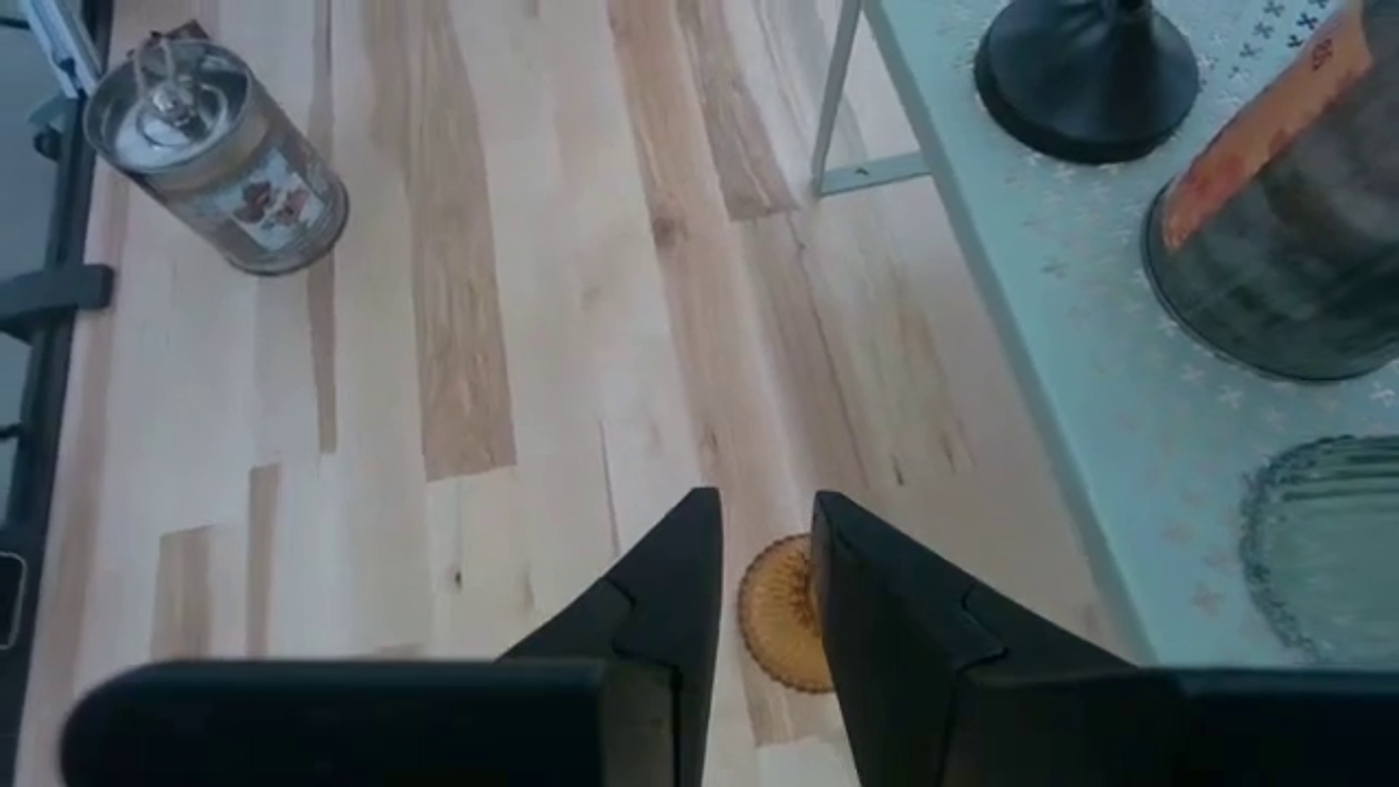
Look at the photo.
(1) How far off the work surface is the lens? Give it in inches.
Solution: 13.2 inches
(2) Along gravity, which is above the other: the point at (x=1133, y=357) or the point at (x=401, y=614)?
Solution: The point at (x=1133, y=357)
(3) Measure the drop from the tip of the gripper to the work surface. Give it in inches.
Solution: 8.9 inches
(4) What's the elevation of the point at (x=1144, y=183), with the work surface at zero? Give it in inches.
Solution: 6.0 inches
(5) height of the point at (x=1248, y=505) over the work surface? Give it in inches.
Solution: 6.0 inches
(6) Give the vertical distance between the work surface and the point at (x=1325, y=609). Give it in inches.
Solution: 6.1 inches
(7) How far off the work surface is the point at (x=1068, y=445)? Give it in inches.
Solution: 6.0 inches
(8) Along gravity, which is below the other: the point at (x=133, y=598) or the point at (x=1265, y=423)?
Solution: The point at (x=133, y=598)
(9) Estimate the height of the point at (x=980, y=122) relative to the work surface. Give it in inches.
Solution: 6.0 inches
